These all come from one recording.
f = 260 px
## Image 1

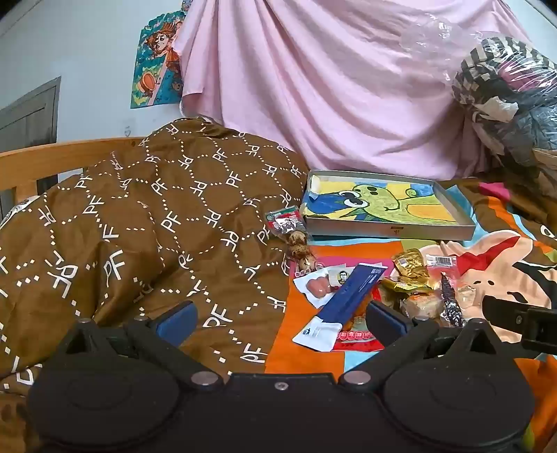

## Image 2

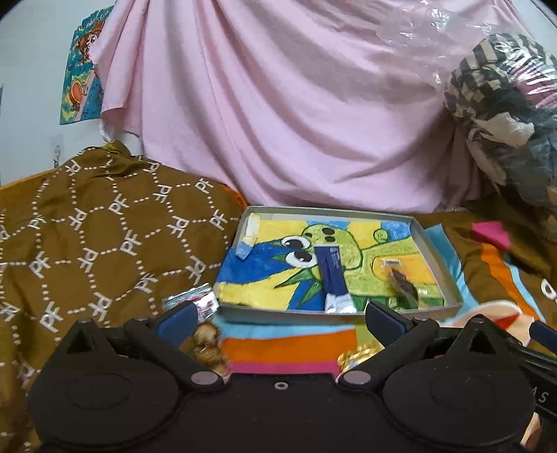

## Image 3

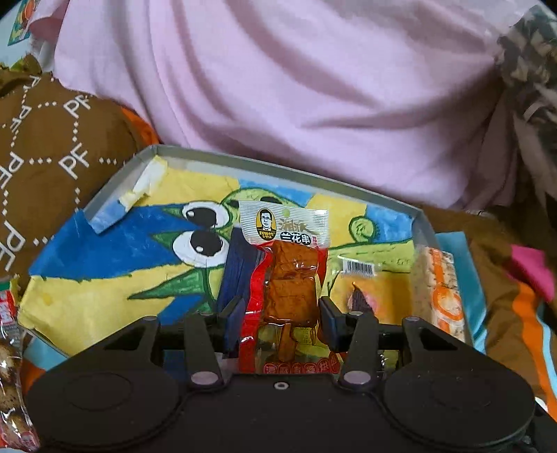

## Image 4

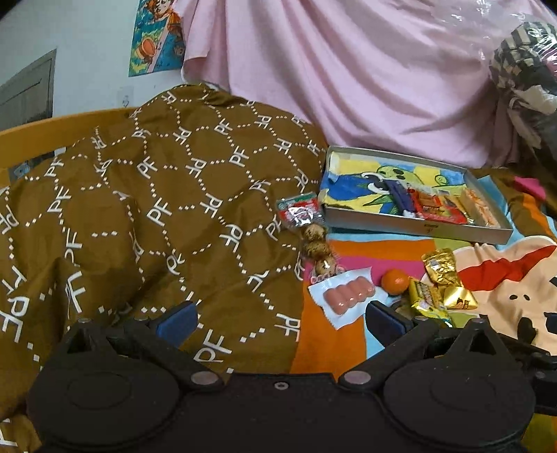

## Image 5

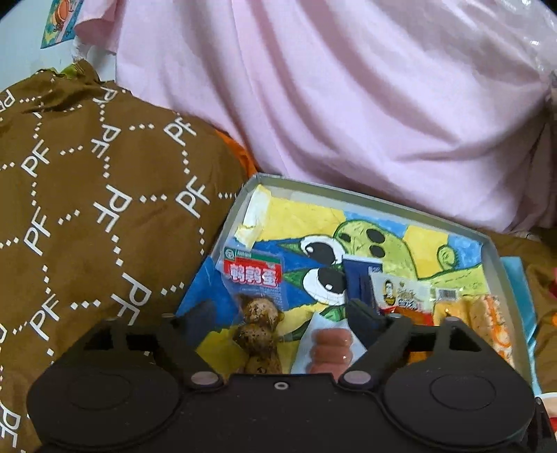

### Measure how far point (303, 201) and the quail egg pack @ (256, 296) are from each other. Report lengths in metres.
Roughly 0.144 metres

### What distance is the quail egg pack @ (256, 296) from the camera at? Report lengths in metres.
Roughly 0.219 metres

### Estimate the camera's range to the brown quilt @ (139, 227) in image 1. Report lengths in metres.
Roughly 0.257 metres

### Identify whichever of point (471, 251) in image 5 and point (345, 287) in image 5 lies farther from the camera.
Point (471, 251) in image 5

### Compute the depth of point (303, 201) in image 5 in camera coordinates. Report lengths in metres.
Roughly 0.316 metres

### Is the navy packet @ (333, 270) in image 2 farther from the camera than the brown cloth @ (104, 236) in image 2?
Yep

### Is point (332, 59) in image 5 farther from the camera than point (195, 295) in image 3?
Yep

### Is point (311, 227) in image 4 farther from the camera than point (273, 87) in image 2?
Nope

